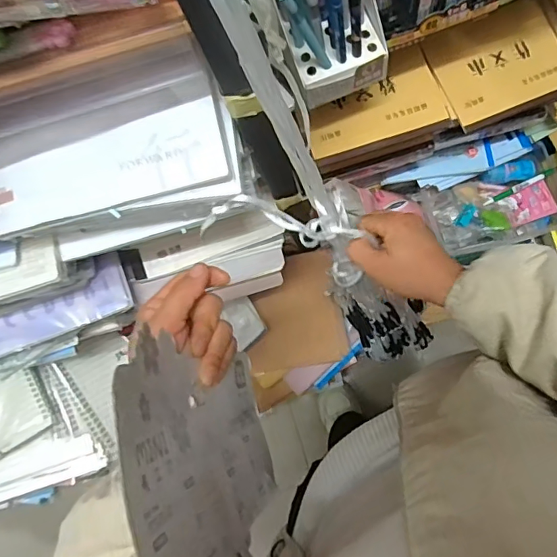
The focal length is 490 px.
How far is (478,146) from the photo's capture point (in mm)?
743

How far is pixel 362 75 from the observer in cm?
48.0

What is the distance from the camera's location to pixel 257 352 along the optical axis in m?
0.828

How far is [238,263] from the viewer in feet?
1.996

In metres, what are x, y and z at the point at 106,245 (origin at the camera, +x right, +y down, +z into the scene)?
(-0.155, -0.033, 0.491)

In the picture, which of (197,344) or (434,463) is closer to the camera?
(434,463)

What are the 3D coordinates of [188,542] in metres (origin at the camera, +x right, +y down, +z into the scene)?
(-0.045, 0.140, 0.284)

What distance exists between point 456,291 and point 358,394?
913 millimetres

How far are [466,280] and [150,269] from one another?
0.365 metres

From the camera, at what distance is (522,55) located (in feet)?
1.984

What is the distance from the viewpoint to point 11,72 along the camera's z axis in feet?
1.167

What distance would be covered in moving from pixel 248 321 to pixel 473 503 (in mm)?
583

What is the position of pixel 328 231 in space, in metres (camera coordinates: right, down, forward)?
(0.049, -0.044, 0.447)

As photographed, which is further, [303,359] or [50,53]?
[303,359]

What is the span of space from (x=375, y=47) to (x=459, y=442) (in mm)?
376

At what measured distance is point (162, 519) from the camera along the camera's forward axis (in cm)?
26.6

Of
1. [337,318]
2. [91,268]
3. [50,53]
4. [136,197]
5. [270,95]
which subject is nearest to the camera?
[270,95]

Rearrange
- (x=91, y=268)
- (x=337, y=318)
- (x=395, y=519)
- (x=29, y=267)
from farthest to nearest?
1. (x=337, y=318)
2. (x=91, y=268)
3. (x=29, y=267)
4. (x=395, y=519)

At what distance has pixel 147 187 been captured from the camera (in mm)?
402

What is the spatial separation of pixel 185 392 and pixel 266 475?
0.463ft

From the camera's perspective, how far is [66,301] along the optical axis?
0.576m

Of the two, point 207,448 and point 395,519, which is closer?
point 395,519
